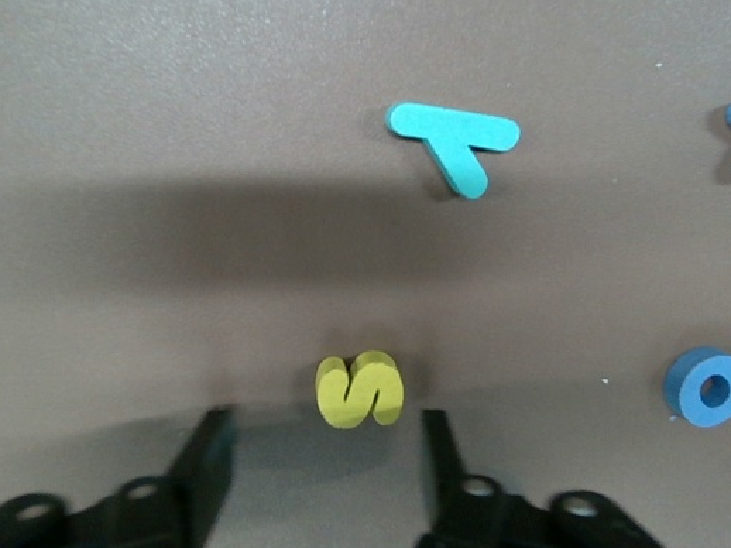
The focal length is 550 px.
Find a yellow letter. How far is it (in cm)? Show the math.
Location: (373, 386)
Edge pixels: (316, 394), (403, 385)
Size in pixels = √((403 - 316)² + (394 - 385)²) = 87 px
Actual size ≈ 2.4 cm
Distance from the camera = focal length × actual size / size in pixels = 550 × 2.4 / 87 = 15.2 cm
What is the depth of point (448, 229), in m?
0.153
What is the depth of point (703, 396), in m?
0.177
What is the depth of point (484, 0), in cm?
14.2
